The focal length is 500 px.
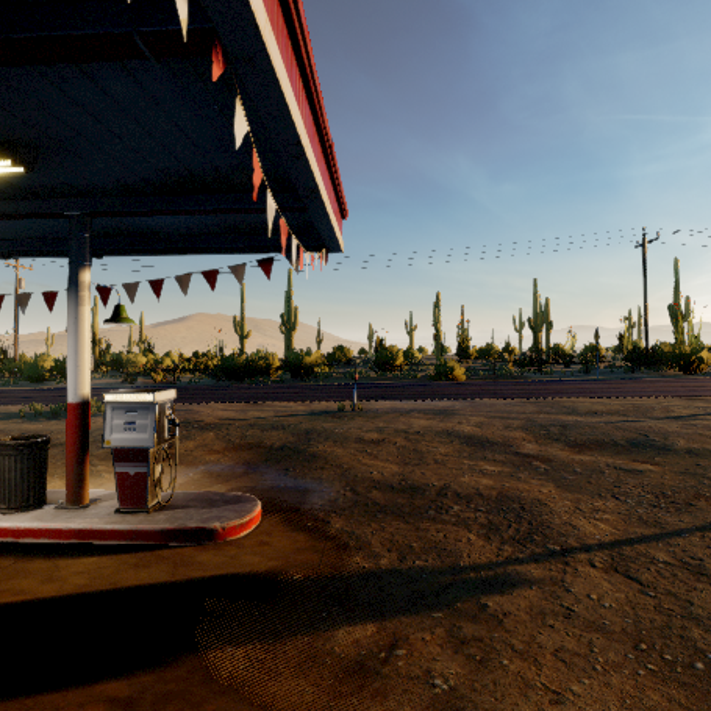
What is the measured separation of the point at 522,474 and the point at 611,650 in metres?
4.88

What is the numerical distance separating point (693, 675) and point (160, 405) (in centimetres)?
577

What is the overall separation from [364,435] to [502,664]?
25.7ft

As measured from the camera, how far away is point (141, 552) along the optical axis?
566cm

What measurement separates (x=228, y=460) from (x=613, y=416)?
9.77 meters

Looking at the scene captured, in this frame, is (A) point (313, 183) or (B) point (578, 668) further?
(A) point (313, 183)

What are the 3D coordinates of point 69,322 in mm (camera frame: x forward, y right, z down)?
(6539, -3799, -452)

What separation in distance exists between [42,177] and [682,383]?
2342 centimetres

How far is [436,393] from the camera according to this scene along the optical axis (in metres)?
19.0

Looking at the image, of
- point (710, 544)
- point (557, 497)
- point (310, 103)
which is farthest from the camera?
point (557, 497)

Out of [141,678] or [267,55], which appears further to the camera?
[141,678]

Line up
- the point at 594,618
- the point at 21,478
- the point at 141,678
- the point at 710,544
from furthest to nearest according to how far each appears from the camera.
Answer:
the point at 21,478, the point at 710,544, the point at 594,618, the point at 141,678

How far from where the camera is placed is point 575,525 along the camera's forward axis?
623 centimetres

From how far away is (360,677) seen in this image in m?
3.61

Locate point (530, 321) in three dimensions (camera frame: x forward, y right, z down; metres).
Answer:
(47.76, 16.57, -3.41)

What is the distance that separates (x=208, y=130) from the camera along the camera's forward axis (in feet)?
14.9

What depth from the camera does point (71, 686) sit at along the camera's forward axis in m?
3.43

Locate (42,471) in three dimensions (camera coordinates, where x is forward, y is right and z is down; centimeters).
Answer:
(657, -412, 150)

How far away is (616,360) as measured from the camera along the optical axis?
1709 inches

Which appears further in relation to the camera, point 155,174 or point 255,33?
point 155,174

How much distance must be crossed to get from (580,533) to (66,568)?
568cm

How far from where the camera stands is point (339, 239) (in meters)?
8.19

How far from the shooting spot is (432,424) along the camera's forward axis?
12.5 m
